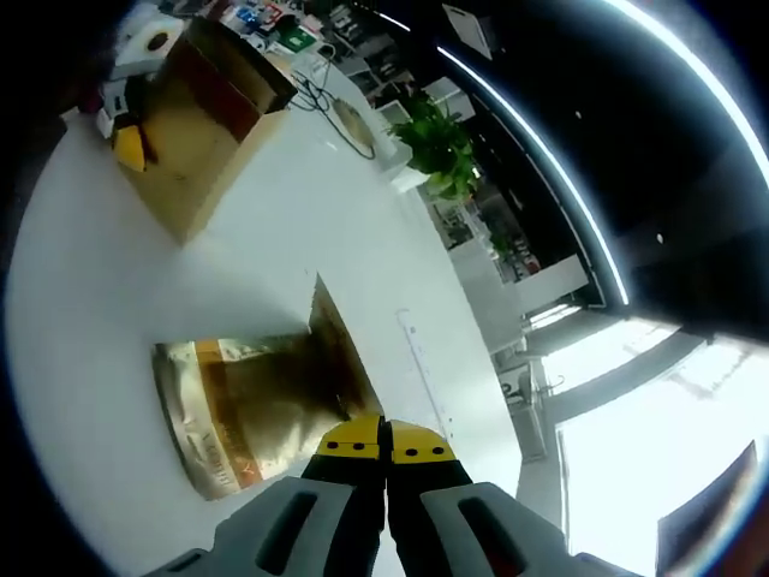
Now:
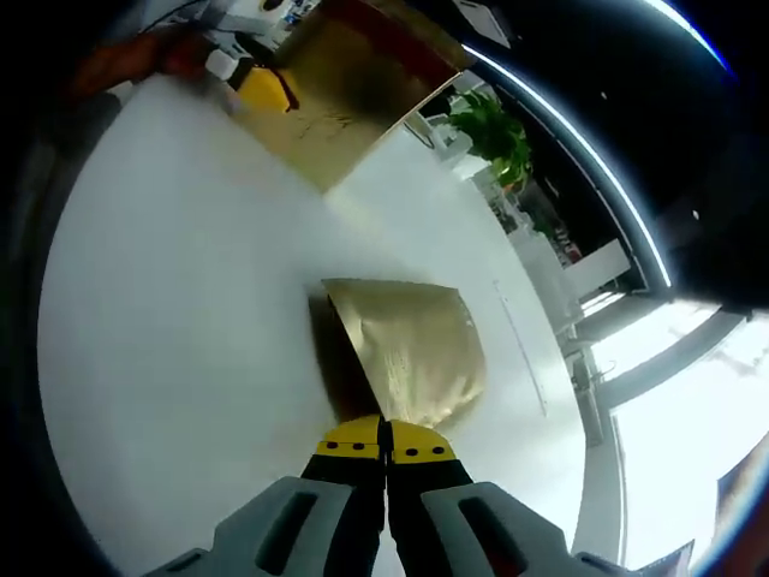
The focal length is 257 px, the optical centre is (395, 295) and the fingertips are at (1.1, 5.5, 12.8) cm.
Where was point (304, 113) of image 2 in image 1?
[163, 167]
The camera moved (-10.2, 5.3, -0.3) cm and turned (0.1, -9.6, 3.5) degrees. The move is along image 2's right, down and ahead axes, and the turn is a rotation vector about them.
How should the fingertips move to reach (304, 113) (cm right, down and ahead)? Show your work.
In image 1: (163, 167)
Lens distortion: large, but it has little effect on this depth
With the camera's turn undone = (163, 167) rotated by (-0.1, 9.6, -3.5) degrees = (225, 195)
Parallax in y = 195 - 113 = 82 px
Pixels from centre = 195 - 295 = -100 px
Depth = (focal length * move down - pixels from centre * move ahead) / parallax = (257 * 5.3 - (-100) * (-0.3)) / 82 = (1362.1 - 30) / 82 = 1332.1 / 82 = 16.2 cm
Right of the camera ~ -7.5 cm
Down from the camera ~ -15.1 cm
From the fingertips = (right, down, depth) - fingertips = (-7.5, -15.1, 16.2) - (1.1, 5.5, 12.8) = (-8.6, -20.6, 3.4) cm
Between the fingers? no
